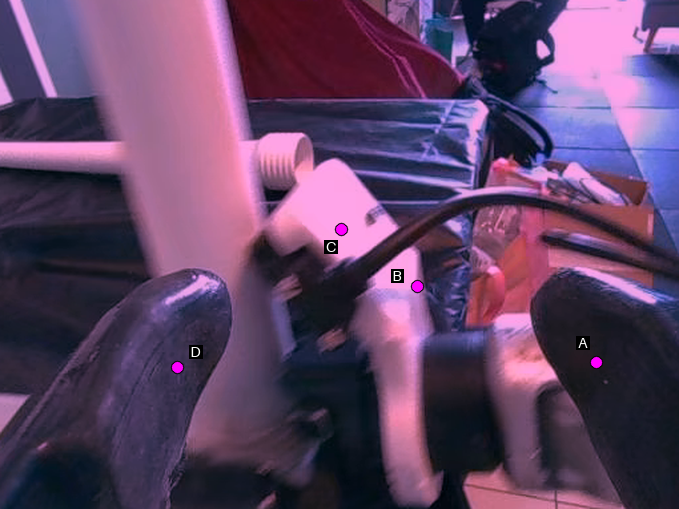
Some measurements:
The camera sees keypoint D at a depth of 8.0 cm.
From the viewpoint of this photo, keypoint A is 8.4 cm away.
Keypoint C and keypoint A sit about 11.7 cm from each other.
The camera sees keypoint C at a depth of 19.1 cm.
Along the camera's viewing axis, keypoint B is 20.0 cm out.
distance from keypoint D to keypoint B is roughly 13.1 cm
